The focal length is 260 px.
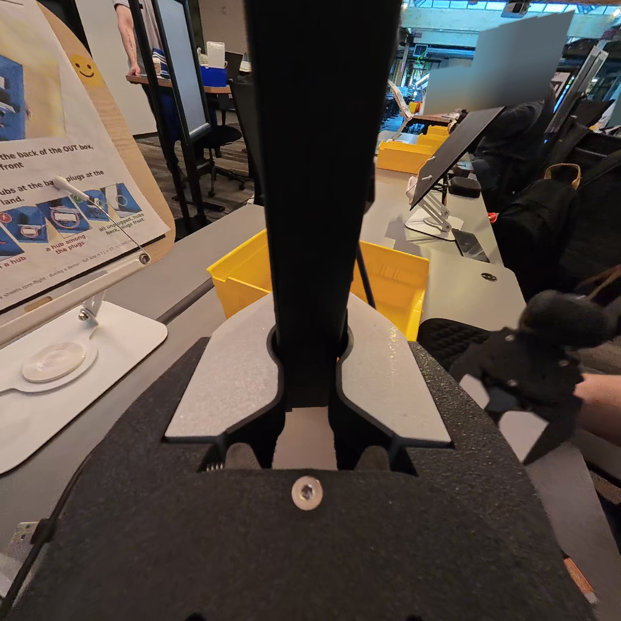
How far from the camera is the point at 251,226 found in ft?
2.281

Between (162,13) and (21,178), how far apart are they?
2.254 ft

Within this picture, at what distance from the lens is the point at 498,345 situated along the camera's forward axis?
24.8cm

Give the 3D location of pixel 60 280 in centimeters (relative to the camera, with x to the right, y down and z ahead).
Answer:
(-22.5, -2.7, 23.5)

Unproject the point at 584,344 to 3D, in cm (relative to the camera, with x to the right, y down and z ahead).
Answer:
(17.9, 2.2, 17.0)

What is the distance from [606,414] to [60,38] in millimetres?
653

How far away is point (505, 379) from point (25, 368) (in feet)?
1.723

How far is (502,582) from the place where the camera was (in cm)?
4.0

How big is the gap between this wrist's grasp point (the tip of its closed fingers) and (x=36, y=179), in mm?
270

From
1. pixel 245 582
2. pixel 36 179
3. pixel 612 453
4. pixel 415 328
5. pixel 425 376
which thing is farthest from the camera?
pixel 612 453

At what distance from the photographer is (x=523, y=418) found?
0.219 meters

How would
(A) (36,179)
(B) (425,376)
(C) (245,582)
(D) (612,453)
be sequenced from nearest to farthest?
(C) (245,582), (B) (425,376), (A) (36,179), (D) (612,453)

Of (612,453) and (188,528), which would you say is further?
(612,453)

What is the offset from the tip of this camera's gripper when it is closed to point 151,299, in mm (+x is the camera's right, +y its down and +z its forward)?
(-272, -11, 304)

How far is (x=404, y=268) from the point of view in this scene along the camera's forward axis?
450 millimetres

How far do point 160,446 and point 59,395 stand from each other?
1.182 feet

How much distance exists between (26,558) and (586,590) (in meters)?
0.463

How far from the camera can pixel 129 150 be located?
0.292 metres

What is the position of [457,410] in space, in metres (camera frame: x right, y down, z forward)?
(0.039, 0.027, 0.070)

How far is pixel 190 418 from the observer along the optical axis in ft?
0.217

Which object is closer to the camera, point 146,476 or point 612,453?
point 146,476

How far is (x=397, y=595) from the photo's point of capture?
3.8 cm

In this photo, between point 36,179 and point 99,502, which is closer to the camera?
point 99,502

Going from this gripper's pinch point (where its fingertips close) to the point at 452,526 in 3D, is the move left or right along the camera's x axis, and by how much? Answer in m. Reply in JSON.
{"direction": "right", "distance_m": 0.026}

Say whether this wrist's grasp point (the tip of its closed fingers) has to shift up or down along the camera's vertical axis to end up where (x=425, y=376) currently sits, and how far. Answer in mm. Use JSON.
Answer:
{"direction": "down", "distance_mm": 29}

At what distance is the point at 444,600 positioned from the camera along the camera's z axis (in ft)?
0.125

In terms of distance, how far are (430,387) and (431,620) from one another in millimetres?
48
